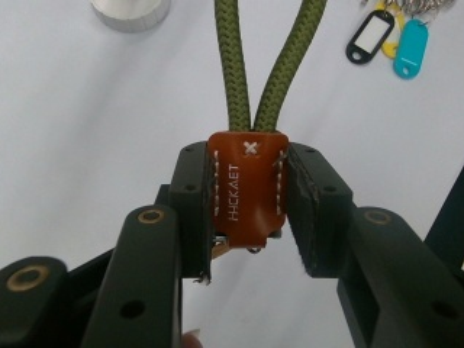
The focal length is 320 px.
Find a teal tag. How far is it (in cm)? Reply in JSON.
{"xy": [412, 47], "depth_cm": 23.9}
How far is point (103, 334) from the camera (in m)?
0.047
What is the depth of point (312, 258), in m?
0.083
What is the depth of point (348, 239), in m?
0.078
